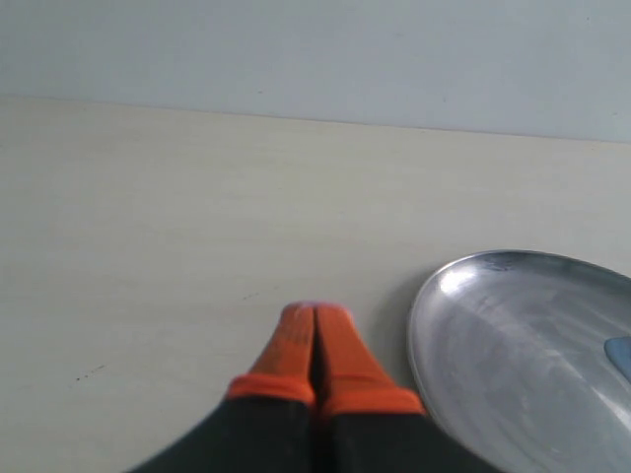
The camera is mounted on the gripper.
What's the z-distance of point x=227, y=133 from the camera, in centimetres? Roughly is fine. The camera is 61 centimetres from point x=227, y=133.
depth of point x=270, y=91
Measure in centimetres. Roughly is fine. 65 centimetres from the camera.
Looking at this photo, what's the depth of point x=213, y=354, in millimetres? That's 330 millimetres.
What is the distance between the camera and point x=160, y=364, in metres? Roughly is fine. Looks like 0.32 metres.
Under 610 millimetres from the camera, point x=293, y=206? Yes.
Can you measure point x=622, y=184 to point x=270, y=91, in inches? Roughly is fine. Approximately 18 inches.
